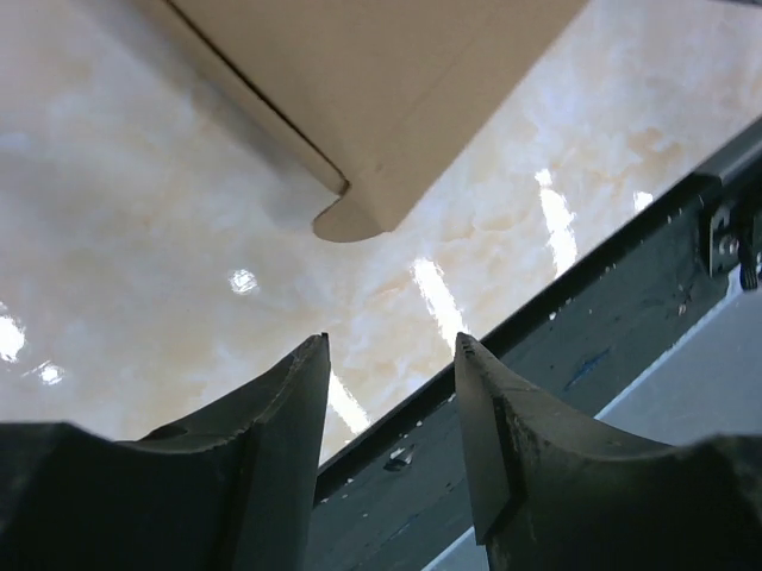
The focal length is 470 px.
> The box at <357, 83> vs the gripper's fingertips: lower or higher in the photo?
Higher.
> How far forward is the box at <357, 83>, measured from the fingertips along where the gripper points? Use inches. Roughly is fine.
About 2 in.
